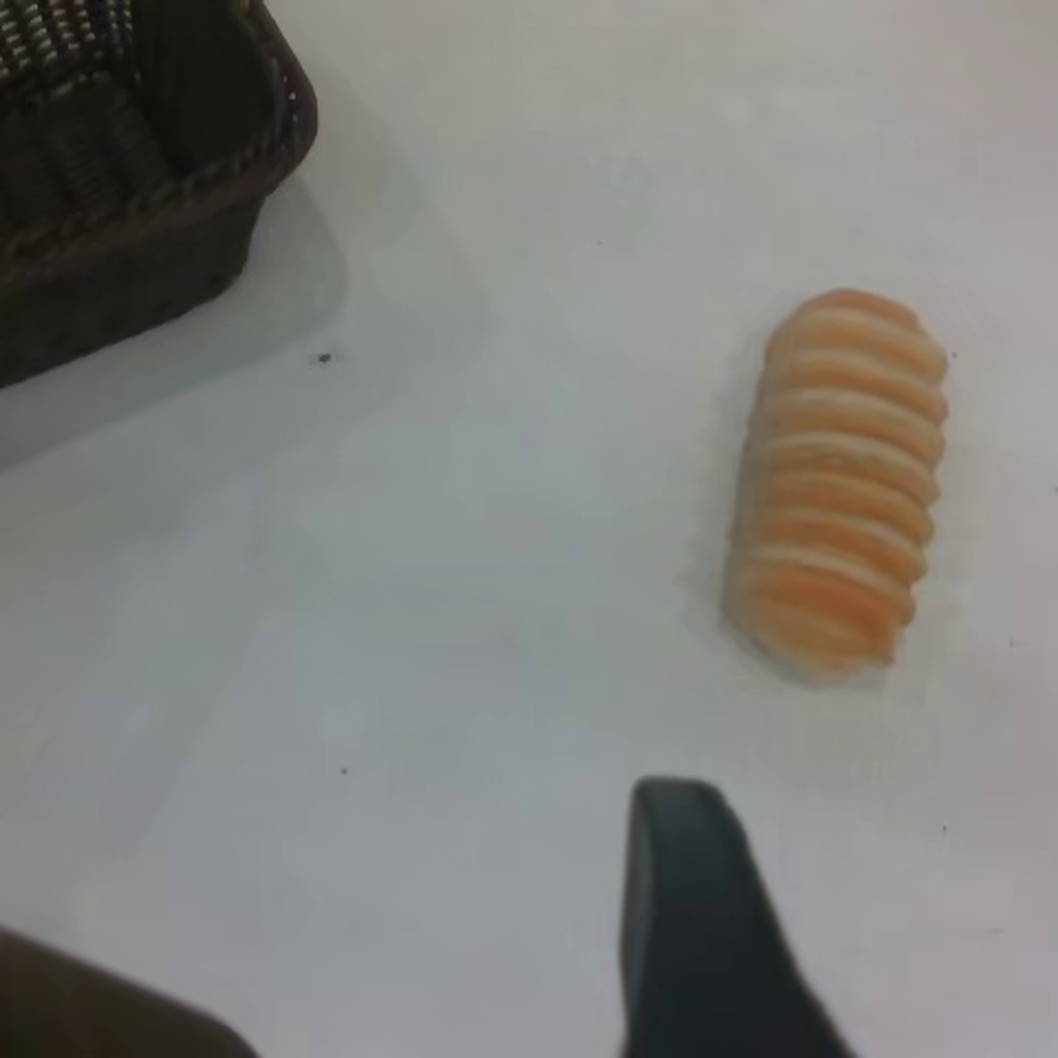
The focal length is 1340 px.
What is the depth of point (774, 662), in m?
0.456
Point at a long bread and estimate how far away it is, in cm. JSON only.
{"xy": [836, 508], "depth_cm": 43.6}
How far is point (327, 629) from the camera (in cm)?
47.1
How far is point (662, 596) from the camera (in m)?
0.470
